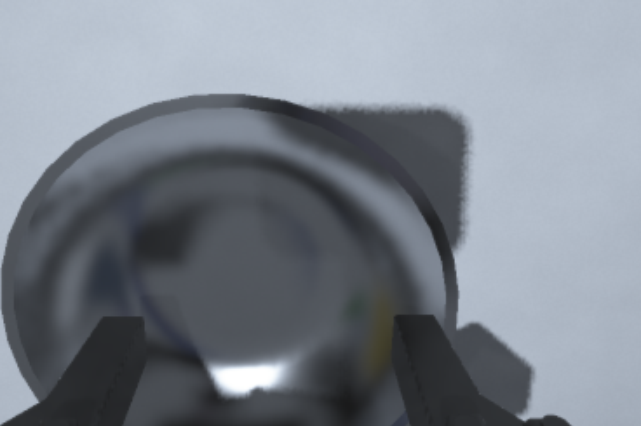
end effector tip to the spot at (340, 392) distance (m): 0.03
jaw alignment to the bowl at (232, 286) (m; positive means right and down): [-0.01, 0.00]
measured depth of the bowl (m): 0.14
